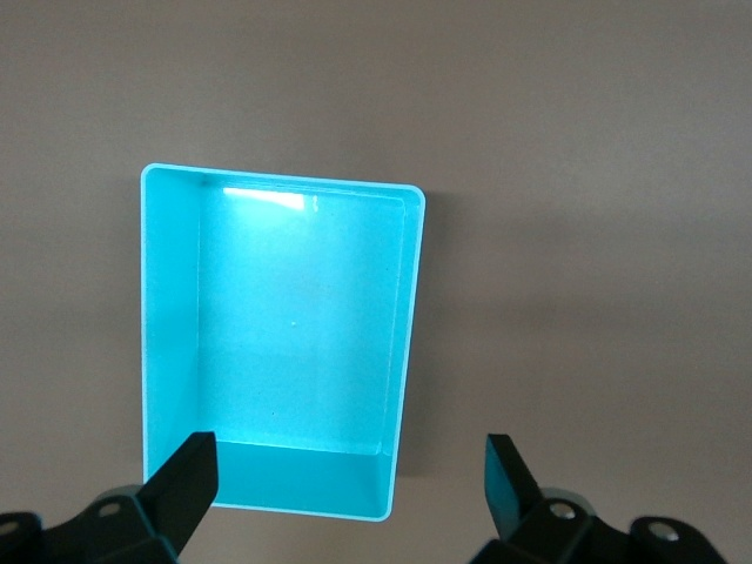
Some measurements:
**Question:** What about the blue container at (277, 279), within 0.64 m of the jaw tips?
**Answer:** yes

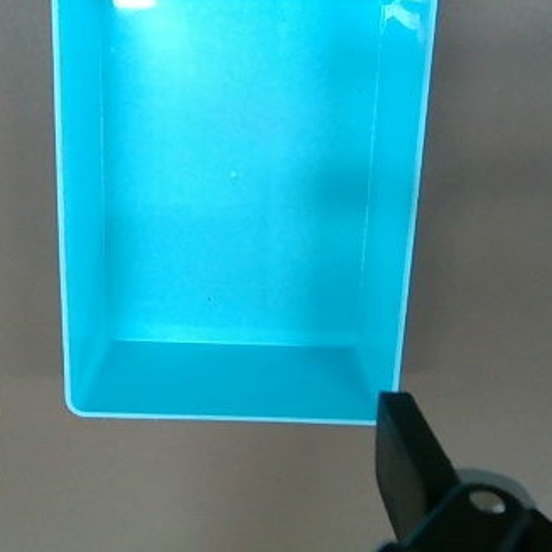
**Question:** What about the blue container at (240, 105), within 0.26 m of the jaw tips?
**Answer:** no

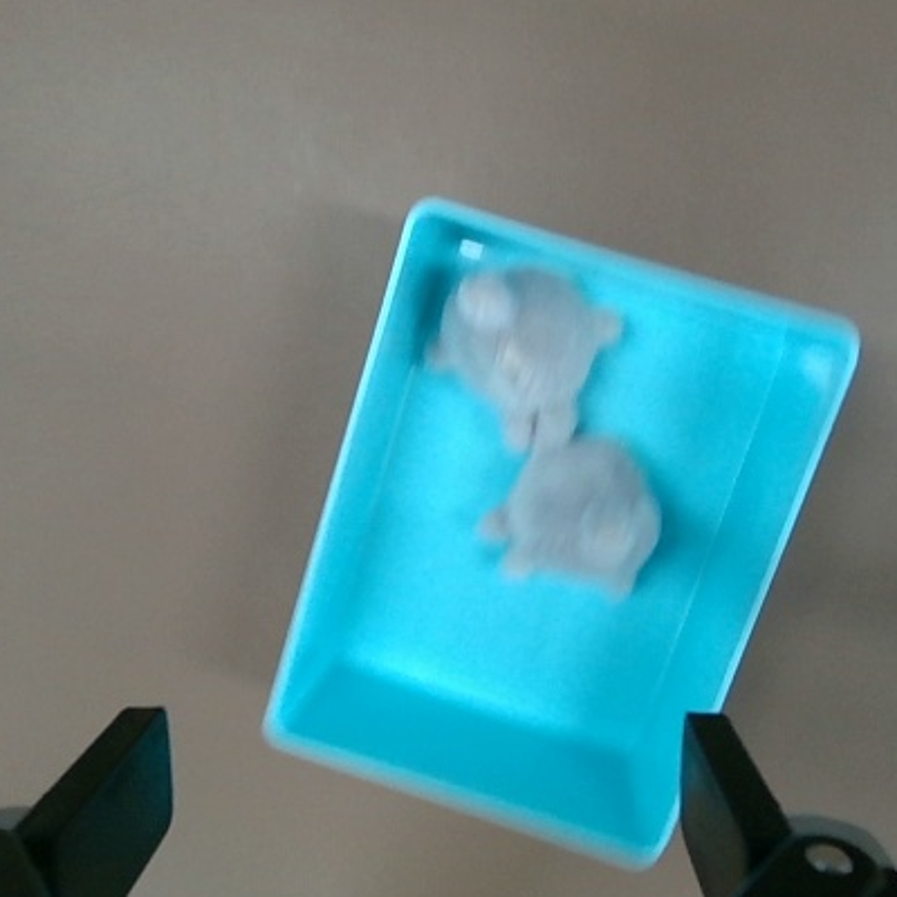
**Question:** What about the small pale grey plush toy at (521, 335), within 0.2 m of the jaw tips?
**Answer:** no

